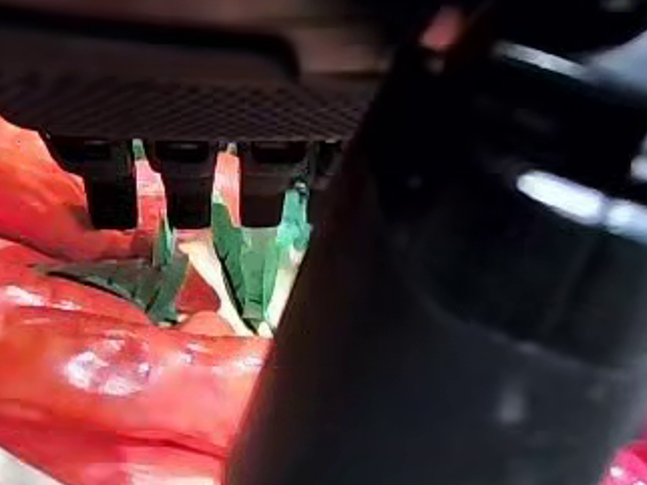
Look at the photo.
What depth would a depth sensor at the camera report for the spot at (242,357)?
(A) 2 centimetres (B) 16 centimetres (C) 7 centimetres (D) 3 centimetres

(B) 16 centimetres

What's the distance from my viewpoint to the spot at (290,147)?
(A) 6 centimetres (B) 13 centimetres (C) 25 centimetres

(B) 13 centimetres

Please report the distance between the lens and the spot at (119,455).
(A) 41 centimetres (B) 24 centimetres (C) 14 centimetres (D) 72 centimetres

(C) 14 centimetres

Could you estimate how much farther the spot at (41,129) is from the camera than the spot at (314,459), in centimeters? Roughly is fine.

2 centimetres

